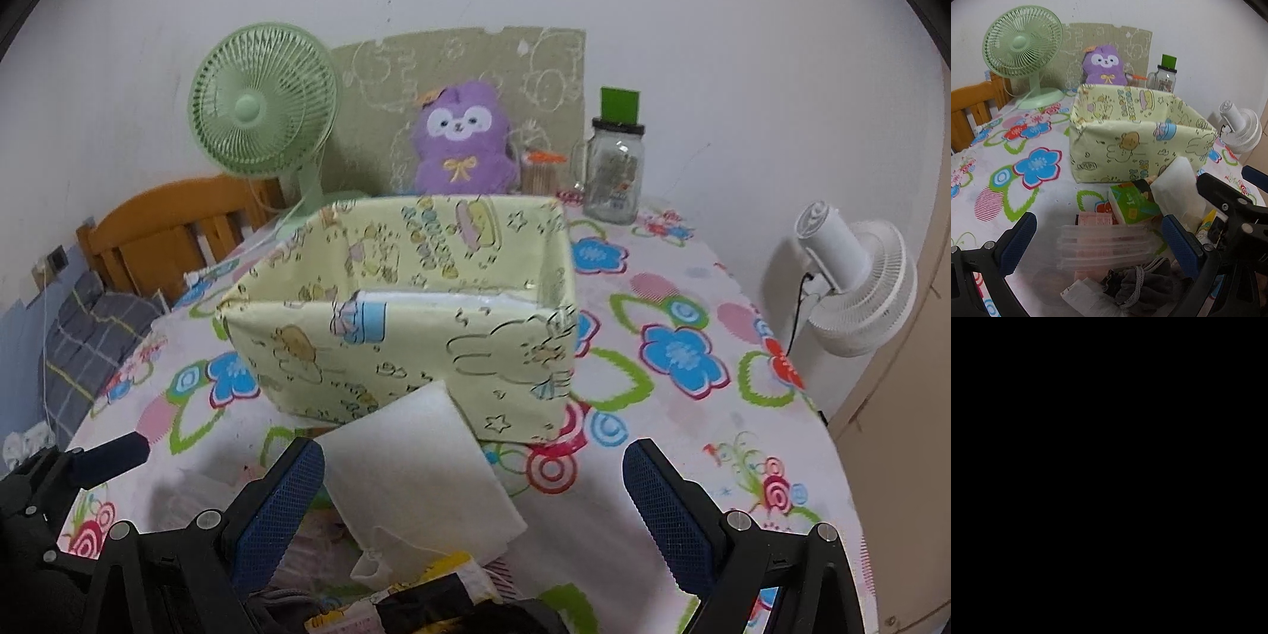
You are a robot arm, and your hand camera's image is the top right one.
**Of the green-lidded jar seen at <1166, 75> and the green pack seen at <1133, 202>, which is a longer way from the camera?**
The green-lidded jar

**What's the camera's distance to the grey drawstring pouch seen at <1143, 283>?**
9.3 cm

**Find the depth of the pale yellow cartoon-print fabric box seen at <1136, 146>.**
16.2 cm

